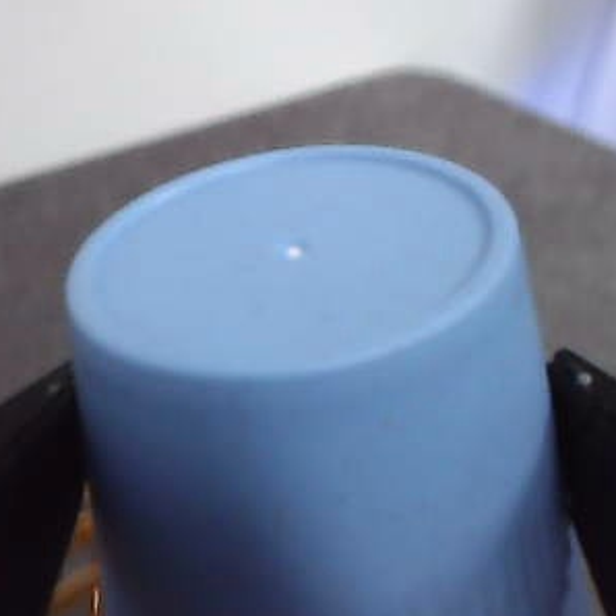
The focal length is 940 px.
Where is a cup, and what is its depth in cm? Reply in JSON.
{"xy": [313, 389], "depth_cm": 9.2}
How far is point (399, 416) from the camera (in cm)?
9.5
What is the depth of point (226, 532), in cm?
9.7
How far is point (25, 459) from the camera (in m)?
0.106
